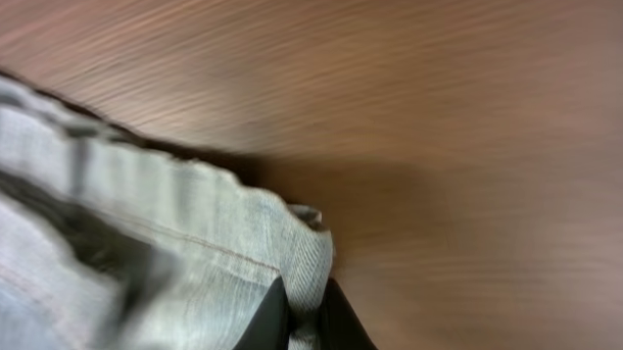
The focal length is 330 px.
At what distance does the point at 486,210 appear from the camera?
9.8 cm

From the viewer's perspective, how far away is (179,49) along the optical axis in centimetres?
10.7

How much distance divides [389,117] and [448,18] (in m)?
0.030

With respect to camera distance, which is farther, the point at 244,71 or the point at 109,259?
the point at 109,259

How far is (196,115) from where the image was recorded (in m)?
0.111

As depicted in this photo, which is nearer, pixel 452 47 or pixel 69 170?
pixel 452 47

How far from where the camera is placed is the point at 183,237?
0.120m

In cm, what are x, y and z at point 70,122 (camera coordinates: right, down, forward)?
(-8.9, -1.9, 12.1)

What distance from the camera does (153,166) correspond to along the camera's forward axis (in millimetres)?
115

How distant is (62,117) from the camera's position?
0.121 m

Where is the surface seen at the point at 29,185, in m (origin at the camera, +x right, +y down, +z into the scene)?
(-0.115, 0.004, 0.133)

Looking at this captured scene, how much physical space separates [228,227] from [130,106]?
5.5 cm

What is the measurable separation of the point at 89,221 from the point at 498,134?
14.9 centimetres

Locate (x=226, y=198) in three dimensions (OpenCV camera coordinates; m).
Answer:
(-0.028, 0.008, 0.111)

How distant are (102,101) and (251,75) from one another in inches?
2.28

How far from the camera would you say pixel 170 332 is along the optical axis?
135mm

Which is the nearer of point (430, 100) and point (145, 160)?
point (430, 100)

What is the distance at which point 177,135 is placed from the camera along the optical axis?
114mm

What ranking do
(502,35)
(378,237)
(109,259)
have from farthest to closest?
(109,259) → (378,237) → (502,35)

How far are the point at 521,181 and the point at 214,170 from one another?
0.094 metres

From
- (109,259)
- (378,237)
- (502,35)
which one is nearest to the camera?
(502,35)

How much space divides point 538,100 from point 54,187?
170mm

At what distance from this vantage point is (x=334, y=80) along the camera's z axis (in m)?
0.099
